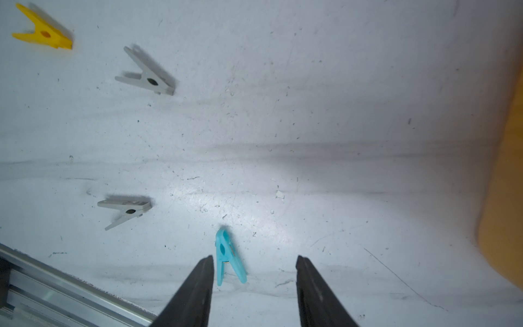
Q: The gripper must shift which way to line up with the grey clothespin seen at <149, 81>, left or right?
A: Left
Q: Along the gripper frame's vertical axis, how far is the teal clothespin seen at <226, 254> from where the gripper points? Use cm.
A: Down: 7.3 cm
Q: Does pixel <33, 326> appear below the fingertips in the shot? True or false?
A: True
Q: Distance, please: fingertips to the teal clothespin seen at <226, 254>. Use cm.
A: 10.3 cm
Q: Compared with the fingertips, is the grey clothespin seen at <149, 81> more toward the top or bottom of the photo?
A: Top
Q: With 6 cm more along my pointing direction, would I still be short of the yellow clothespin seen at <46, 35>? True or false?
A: True
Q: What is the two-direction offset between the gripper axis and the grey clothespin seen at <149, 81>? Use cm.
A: Left: 10.2 cm; up: 7.6 cm
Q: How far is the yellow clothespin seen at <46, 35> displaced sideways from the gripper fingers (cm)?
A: Left: 20.4 cm
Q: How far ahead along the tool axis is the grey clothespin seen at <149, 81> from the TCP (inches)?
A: 4.9 in
